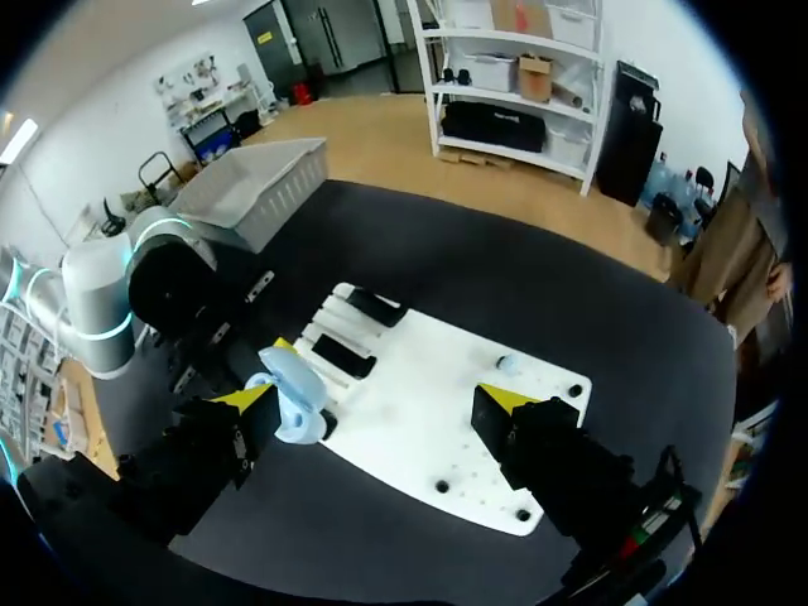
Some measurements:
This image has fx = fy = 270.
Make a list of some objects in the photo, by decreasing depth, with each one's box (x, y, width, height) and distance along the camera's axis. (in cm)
- black case: [442, 101, 103, 52]; 148.2 cm
- white storage bin: [545, 119, 46, 49]; 122.5 cm
- gray plastic crate: [170, 138, 158, 114]; 52.2 cm
- white board: [294, 284, 298, 251]; 21.2 cm

